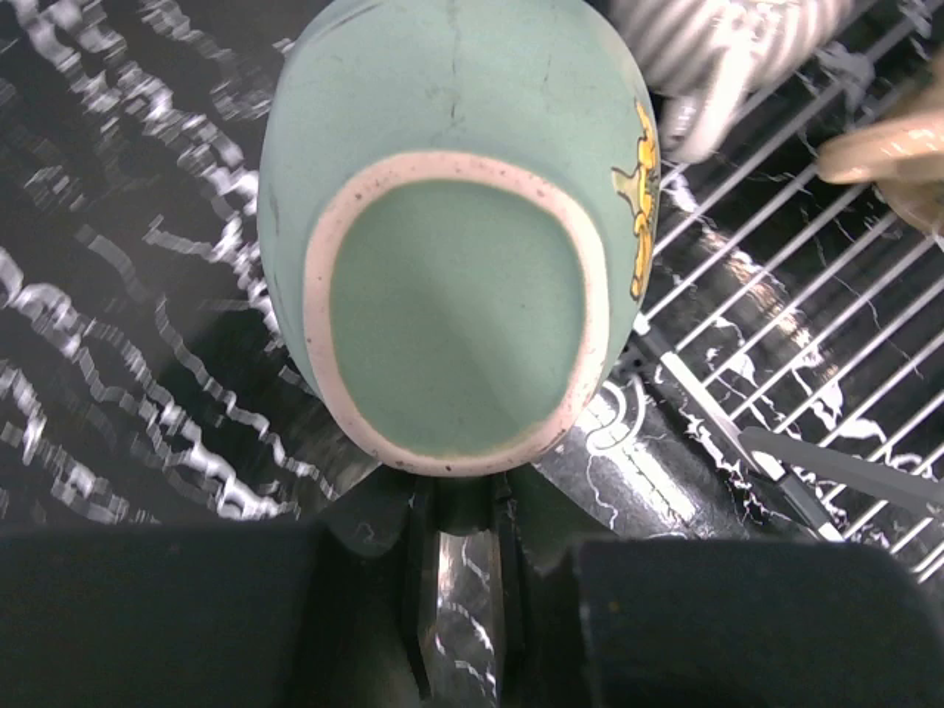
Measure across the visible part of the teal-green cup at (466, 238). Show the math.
True span ≈ 6.1 cm
Opposite edges: (260, 238), (652, 238)
Span in pixels = 652 - 260 = 392 px
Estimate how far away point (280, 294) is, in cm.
8.5
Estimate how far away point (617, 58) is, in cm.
8.9
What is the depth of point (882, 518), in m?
0.358
